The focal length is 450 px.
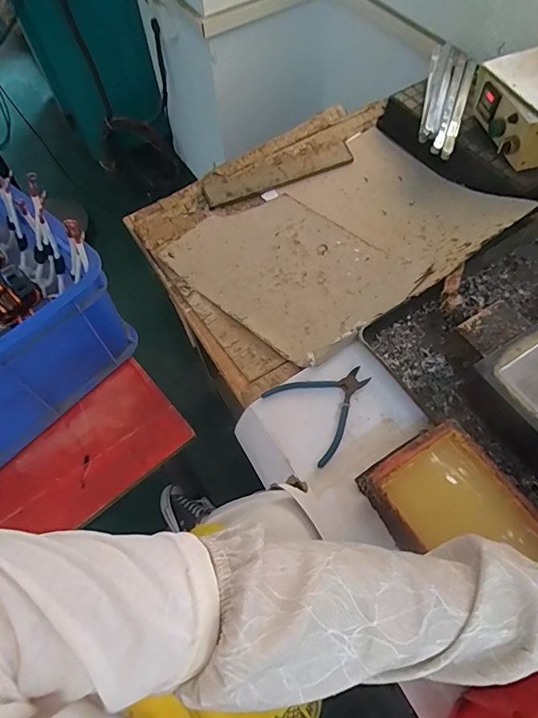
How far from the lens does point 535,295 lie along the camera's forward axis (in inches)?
27.33

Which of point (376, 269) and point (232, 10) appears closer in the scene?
point (376, 269)

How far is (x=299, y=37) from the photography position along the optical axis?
1284mm

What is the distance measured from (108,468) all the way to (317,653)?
1.636 ft

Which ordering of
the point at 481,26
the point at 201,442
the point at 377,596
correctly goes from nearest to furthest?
the point at 377,596 < the point at 481,26 < the point at 201,442

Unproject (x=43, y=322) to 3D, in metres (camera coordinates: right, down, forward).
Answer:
(-0.287, -0.047, 0.575)

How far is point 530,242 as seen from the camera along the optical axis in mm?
744

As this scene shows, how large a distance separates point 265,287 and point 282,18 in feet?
3.01

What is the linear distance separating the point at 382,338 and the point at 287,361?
0.480 feet

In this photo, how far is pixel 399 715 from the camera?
1.04 meters

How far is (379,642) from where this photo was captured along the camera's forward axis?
0.28 m

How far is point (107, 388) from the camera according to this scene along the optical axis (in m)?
0.74

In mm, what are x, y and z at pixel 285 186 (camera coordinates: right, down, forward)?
(32, -336, 877)

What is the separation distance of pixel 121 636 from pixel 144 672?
0.03 metres

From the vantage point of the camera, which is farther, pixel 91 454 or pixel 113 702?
pixel 91 454

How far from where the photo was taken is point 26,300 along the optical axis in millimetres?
725

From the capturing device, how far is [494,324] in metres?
0.59

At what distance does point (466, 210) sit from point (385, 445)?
462 mm

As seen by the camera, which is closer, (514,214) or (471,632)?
(471,632)

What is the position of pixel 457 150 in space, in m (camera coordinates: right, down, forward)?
(0.332, -0.367, 0.794)

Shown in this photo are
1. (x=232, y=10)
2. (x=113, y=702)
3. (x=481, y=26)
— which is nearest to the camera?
(x=113, y=702)

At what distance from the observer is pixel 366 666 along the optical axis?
0.890 ft

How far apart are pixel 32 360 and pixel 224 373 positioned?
10.56 inches
